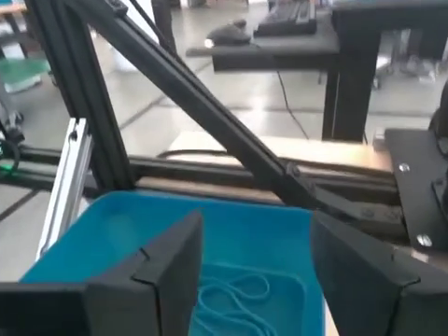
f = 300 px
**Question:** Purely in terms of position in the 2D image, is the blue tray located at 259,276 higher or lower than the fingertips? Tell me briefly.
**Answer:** The blue tray located at 259,276 is lower in the 2D image.

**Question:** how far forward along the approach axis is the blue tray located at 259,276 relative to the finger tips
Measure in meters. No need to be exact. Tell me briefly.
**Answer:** That'd be 0.10 metres.

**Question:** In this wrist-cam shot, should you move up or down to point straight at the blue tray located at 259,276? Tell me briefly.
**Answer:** Camera frame says down.

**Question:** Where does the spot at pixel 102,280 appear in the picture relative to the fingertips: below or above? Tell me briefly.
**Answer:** In the picture, the spot at pixel 102,280 is below the fingertips.

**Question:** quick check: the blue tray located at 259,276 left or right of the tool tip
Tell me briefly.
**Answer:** I'd say right.

